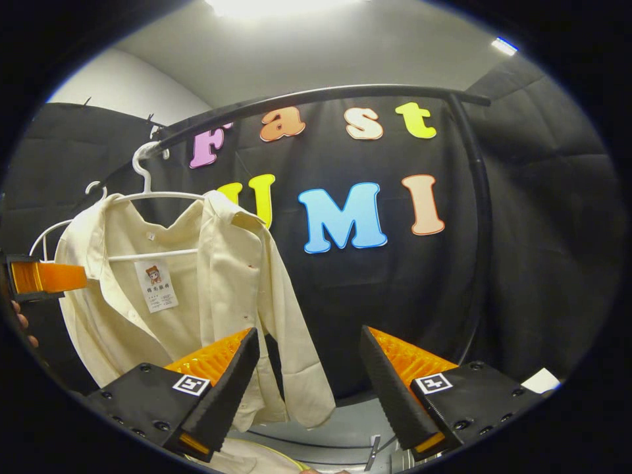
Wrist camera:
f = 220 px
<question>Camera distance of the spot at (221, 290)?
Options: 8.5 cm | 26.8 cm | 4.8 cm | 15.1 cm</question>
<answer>26.8 cm</answer>
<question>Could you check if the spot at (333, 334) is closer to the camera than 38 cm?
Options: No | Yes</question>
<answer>No</answer>
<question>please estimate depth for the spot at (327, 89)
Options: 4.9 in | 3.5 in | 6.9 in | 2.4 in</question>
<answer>6.9 in</answer>
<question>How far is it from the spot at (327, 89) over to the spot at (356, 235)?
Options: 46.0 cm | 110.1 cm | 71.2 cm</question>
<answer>71.2 cm</answer>
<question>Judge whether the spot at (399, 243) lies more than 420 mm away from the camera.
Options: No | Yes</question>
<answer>Yes</answer>
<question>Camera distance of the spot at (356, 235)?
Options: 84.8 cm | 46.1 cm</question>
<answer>84.8 cm</answer>
